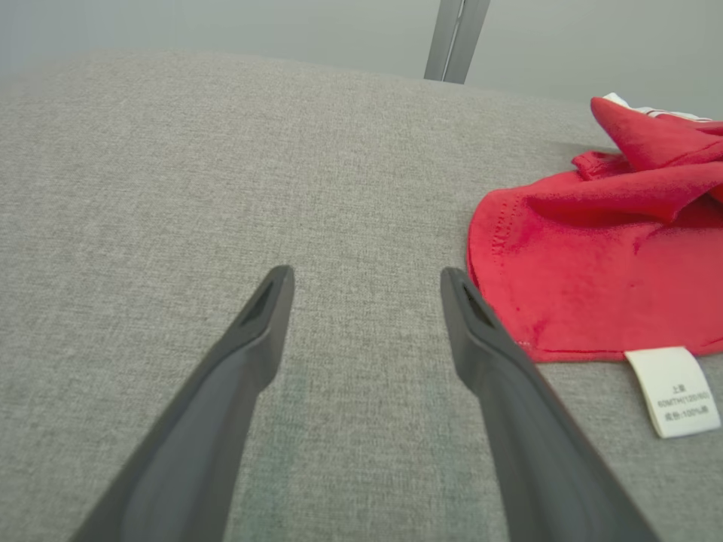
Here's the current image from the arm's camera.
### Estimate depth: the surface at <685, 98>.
24.5 inches

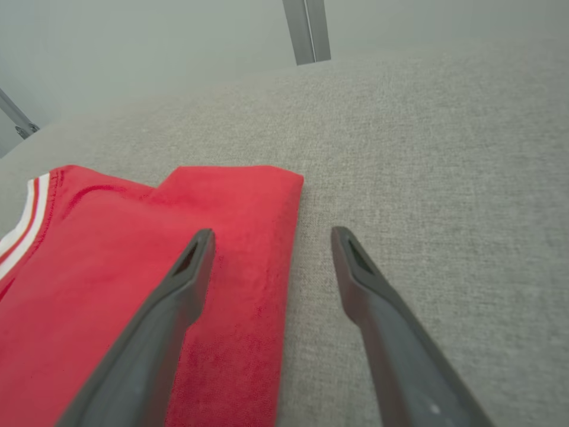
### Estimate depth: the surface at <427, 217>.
5.5 inches

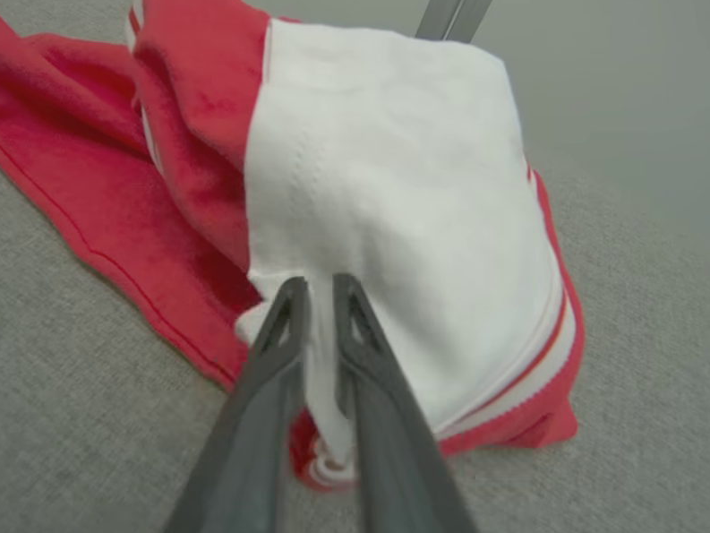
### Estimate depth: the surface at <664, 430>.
6.9 inches

